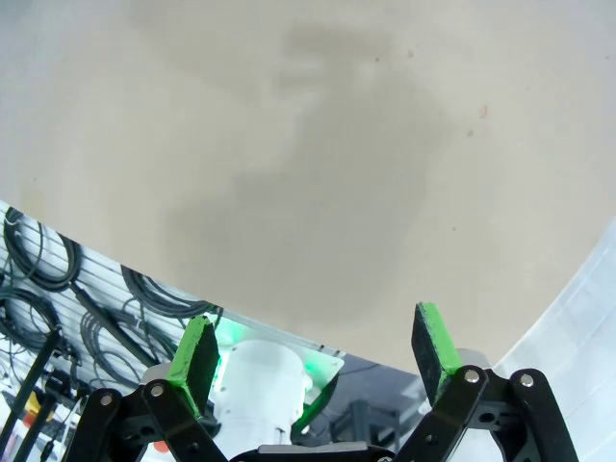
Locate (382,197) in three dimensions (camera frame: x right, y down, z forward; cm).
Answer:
(6.3, -3.6, 29.1)

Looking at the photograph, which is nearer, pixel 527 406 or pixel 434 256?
pixel 527 406

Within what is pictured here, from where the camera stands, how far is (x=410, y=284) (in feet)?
1.089

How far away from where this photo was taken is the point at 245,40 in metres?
0.232

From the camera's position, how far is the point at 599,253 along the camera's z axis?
115.7cm

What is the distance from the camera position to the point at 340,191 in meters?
0.289

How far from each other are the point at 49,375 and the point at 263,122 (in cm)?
82.5

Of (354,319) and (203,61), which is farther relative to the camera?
(354,319)

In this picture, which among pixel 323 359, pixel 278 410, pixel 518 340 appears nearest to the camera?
pixel 518 340

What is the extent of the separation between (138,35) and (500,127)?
0.312 m

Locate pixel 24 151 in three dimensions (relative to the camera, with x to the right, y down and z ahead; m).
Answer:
(-0.299, -0.093, 0.270)

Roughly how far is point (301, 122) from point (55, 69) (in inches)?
9.50

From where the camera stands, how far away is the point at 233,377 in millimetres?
502

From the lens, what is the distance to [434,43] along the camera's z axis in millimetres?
228

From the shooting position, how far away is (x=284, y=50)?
0.774 feet

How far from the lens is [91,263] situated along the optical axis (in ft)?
1.667

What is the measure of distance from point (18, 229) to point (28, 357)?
1.269 ft
